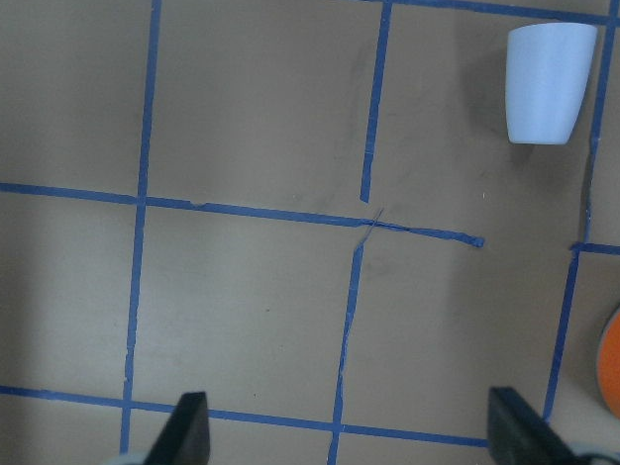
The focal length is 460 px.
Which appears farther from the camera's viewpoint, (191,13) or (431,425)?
(431,425)

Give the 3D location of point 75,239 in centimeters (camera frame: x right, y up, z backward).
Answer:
(-26.2, -0.8, -51.5)

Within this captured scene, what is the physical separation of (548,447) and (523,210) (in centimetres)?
43.6

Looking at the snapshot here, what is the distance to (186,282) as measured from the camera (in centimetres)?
51.7

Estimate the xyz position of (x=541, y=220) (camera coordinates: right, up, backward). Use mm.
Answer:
(253, 14, -502)

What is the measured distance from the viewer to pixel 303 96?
494 millimetres

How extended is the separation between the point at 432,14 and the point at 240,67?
21.0 centimetres

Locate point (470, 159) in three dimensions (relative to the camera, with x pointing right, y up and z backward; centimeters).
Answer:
(17.4, 7.9, -49.8)

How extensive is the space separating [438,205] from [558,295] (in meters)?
0.168

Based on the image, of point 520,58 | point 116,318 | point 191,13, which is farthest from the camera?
point 116,318

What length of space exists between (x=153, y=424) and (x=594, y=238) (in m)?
0.542

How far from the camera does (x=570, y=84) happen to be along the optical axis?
42.4cm

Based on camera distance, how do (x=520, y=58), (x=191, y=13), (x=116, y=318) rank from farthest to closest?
(x=116, y=318) → (x=191, y=13) → (x=520, y=58)

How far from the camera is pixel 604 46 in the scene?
48.5 centimetres

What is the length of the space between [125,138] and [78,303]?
0.639 feet

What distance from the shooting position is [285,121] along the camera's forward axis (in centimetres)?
49.7

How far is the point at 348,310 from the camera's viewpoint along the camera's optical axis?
51.6cm

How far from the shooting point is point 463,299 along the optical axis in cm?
51.3

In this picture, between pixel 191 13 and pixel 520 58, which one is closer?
pixel 520 58

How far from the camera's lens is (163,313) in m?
0.521

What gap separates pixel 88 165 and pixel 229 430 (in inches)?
13.40

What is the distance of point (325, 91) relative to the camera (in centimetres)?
49.3

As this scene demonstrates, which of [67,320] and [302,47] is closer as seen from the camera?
[302,47]
